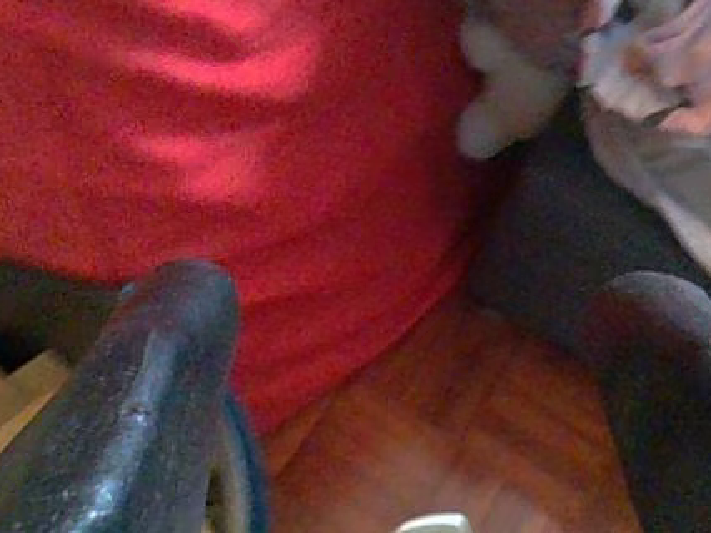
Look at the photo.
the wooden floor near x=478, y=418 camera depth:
64.9 cm
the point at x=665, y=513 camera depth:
8.0 cm
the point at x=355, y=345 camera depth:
57.5 cm
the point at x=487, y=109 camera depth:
51.8 cm
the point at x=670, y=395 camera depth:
7.8 cm
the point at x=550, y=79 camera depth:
47.7 cm
